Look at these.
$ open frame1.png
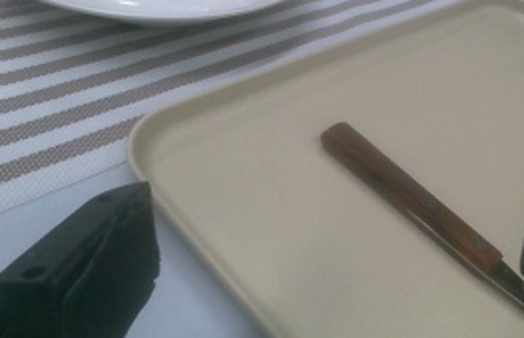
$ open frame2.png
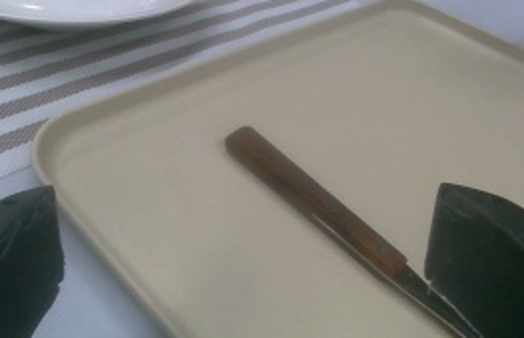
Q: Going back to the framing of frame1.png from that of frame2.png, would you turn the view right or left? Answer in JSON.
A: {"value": "left"}
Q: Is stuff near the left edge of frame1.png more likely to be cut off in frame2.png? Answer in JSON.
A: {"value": "yes"}
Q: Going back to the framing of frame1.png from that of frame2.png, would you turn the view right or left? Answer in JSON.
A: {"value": "left"}
